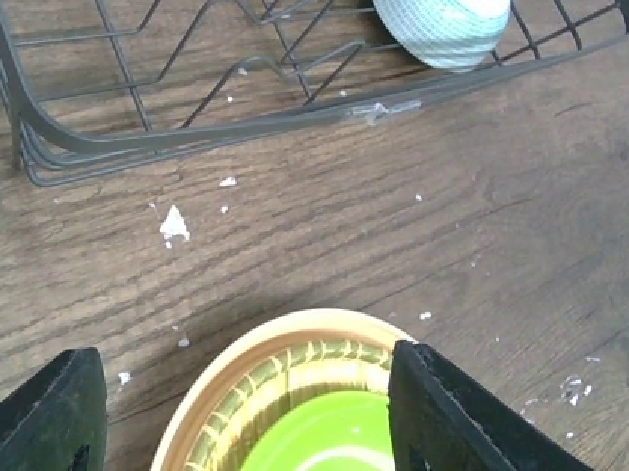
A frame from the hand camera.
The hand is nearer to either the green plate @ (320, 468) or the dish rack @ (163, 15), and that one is the green plate.
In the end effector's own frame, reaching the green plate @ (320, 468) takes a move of 32mm right, 155mm down and 104mm forward.
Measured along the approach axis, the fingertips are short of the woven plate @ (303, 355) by 144mm.
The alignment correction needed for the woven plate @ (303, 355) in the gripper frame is 27mm right and 128mm down.
